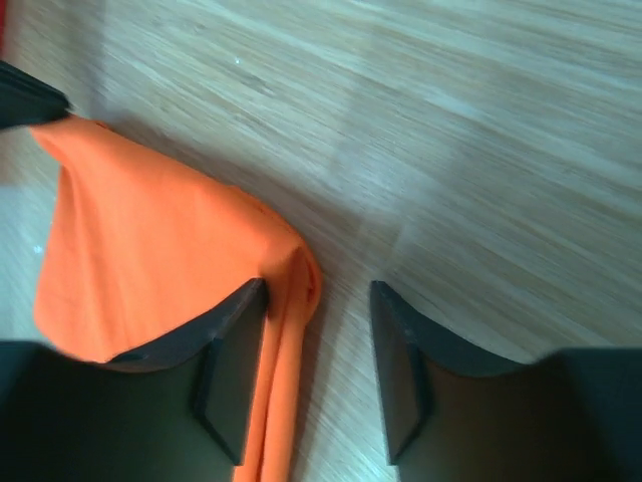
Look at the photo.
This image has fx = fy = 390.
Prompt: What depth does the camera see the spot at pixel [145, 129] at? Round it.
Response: Roughly 23 centimeters.

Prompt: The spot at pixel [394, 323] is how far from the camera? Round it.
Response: Roughly 10 centimeters.

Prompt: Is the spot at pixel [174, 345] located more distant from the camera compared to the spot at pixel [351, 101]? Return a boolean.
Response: False

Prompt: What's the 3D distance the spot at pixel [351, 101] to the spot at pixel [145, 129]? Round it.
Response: Roughly 15 centimeters.

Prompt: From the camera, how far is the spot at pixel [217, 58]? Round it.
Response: Roughly 19 centimeters.

